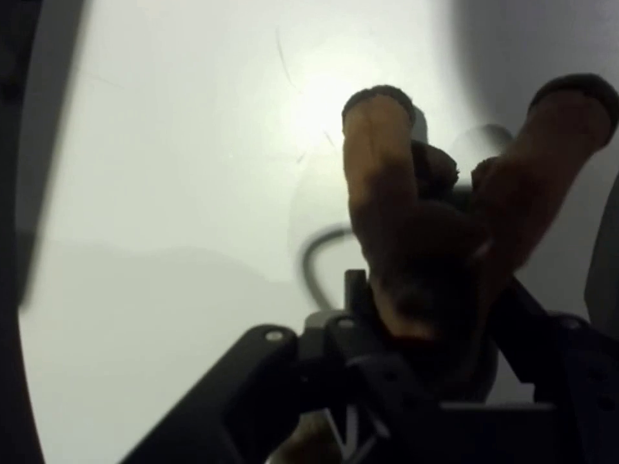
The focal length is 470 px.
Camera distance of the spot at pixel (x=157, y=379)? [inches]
11.6in
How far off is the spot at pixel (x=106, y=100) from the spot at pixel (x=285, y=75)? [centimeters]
10.5cm
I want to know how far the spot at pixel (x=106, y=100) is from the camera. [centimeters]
27.3cm
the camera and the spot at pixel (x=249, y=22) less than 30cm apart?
yes
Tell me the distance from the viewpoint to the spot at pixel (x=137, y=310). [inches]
11.4in
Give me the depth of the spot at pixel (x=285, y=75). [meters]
0.244m
